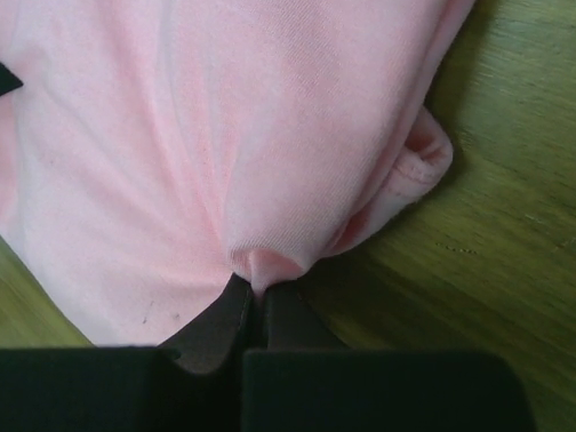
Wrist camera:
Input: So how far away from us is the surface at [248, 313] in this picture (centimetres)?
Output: The camera is 10.2 cm from the surface at [248, 313].
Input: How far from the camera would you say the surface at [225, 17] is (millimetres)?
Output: 116 mm, roughly.
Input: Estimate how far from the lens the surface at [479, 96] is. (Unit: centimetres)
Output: About 10.0 cm from the camera.
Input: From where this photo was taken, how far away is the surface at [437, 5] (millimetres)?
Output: Estimated at 90 mm.
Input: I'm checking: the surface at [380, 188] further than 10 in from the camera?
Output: no
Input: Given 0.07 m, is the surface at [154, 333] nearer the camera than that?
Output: no
